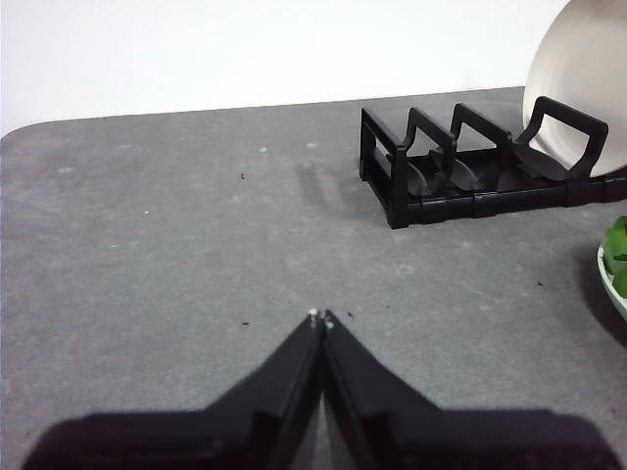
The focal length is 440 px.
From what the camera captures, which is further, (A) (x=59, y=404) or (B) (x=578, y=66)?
(B) (x=578, y=66)

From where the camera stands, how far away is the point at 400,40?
75.0cm

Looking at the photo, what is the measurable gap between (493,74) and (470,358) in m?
0.689

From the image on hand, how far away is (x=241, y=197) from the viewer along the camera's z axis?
1.539 feet

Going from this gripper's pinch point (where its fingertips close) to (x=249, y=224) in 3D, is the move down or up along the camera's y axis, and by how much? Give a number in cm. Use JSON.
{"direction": "up", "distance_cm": 3.7}

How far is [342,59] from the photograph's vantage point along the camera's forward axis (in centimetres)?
74.6

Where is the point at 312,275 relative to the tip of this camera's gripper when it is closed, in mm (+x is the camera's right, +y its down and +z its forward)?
(-7, 5, 221)

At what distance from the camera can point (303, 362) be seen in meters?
0.096

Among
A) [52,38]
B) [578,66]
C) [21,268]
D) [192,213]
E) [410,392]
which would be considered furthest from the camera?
[52,38]

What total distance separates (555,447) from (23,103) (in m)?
0.821

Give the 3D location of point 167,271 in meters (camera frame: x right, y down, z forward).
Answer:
(-0.125, 0.029, 0.362)

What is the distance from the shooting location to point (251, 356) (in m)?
0.284

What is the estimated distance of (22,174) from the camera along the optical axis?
530 mm

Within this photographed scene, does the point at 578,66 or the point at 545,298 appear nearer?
the point at 545,298

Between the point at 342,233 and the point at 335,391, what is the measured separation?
312mm

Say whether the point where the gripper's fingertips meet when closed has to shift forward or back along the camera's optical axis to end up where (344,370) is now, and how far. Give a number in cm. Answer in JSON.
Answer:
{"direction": "back", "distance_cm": 4.0}

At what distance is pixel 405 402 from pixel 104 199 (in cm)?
46.5

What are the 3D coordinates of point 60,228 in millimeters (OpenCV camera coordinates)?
(-246, -7, 423)

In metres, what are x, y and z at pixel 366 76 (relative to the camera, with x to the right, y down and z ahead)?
(0.080, -0.275, 0.771)

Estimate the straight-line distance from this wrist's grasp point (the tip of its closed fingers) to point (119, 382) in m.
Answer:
0.193

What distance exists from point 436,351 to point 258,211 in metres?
0.229

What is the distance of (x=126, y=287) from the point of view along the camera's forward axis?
0.345 meters

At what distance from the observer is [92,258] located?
0.380 m

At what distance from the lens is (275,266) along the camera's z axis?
36.4 cm

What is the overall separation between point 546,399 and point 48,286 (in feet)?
1.171

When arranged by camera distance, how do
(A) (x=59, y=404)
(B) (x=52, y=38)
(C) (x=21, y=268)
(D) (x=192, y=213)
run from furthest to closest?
(B) (x=52, y=38) → (D) (x=192, y=213) → (C) (x=21, y=268) → (A) (x=59, y=404)

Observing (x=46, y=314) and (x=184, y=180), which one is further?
(x=184, y=180)
